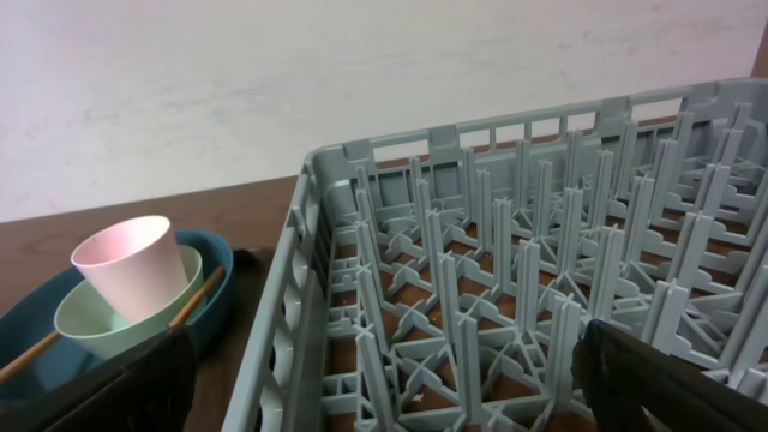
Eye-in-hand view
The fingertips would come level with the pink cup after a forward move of 19 centimeters.
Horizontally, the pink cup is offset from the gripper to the left.
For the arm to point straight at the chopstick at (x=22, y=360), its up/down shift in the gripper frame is 14 centimeters down.
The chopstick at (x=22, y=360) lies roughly 33 centimeters from the fingertips.
